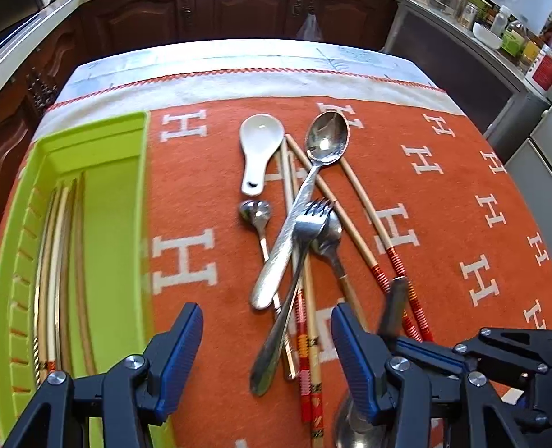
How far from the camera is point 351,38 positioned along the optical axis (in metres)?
0.870

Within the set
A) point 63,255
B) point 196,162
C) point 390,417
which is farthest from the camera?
point 196,162

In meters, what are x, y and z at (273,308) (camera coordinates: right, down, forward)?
(-0.002, 0.056, 0.178)

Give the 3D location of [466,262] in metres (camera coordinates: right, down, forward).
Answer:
(0.186, 0.034, 0.222)

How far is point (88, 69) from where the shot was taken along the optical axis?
1.074ft

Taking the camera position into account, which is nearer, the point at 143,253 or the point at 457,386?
the point at 457,386

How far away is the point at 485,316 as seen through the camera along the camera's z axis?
7.64 inches

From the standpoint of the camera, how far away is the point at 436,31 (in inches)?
24.79

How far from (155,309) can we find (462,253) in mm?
271

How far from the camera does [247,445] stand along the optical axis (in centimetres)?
12.9

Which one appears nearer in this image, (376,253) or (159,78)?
(376,253)

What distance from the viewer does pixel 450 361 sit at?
116 mm

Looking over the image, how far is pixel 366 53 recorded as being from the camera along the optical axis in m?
0.443

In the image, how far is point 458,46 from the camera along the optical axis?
57.7 cm

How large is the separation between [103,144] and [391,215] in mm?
264

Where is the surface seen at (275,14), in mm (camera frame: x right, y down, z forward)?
(8, -699, 732)

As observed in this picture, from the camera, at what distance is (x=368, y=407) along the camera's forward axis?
64 millimetres

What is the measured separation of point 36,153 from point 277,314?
0.803 feet

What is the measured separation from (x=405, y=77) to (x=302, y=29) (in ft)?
1.863

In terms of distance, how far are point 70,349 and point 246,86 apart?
12.58 inches

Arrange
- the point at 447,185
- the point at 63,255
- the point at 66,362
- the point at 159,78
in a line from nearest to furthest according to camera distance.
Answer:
the point at 66,362
the point at 63,255
the point at 447,185
the point at 159,78

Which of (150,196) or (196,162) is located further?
(196,162)

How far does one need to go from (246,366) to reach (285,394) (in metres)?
0.031
